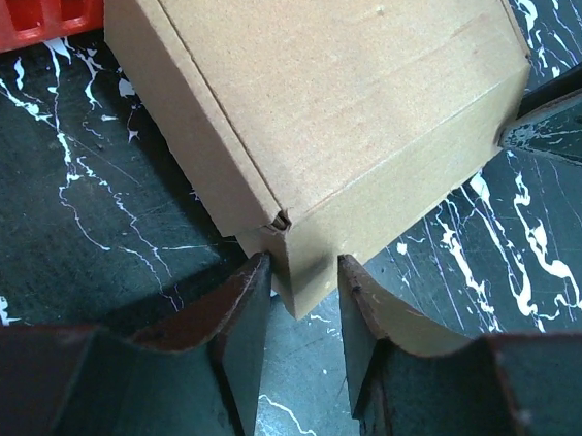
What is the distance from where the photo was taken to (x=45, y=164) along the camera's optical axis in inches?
5.75

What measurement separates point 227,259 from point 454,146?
11.6cm

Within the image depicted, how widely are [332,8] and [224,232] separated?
0.316ft

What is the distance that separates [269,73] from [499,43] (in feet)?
0.430

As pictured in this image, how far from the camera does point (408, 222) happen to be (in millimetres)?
191

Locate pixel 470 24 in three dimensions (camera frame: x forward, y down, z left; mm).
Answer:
(185, -92, -85)

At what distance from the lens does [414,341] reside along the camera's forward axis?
7.2cm

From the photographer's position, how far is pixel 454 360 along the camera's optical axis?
42 millimetres

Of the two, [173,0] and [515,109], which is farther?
[515,109]

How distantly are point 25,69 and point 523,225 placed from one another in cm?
28.1

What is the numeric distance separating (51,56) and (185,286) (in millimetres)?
101

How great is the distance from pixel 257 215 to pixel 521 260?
200mm

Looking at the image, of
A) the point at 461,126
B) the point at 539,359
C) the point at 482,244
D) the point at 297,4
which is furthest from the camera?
the point at 482,244

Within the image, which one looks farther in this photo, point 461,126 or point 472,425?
point 461,126

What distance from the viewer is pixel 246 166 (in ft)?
0.415

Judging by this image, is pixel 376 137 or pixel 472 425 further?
pixel 376 137

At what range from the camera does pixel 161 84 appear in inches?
5.47

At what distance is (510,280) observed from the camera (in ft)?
0.794

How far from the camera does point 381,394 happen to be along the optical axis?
82 millimetres

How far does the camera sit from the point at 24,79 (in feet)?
0.488

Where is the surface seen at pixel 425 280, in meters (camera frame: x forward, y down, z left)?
(0.212, 0.034, -0.072)

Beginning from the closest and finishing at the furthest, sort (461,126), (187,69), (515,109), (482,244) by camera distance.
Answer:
1. (187,69)
2. (461,126)
3. (515,109)
4. (482,244)

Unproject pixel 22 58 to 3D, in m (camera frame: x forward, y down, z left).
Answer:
(0.150, -0.059, 0.099)
